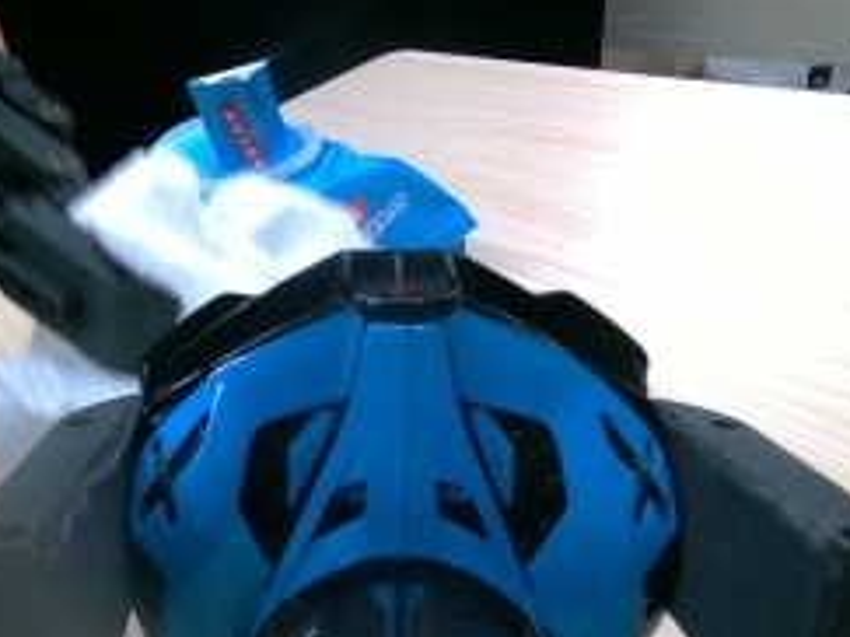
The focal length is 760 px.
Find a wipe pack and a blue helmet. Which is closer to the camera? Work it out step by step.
Wipe pack: at (239, 138), depth ≈ 36.1 cm
Blue helmet: at (404, 526), depth ≈ 7.2 cm
Comparison: 7.2 < 36.1
Answer: blue helmet
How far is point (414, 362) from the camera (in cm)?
7.3
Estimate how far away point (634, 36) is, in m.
2.043
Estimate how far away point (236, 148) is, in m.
0.363
